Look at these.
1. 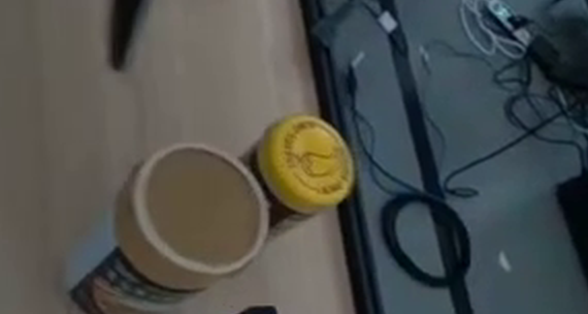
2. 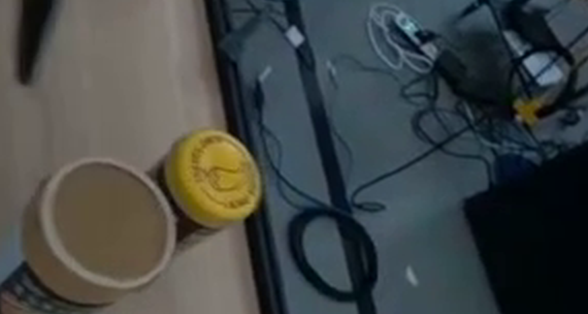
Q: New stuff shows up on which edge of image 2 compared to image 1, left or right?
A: right
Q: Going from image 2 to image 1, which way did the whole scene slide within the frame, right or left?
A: right
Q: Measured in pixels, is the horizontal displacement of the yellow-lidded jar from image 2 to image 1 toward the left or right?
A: right
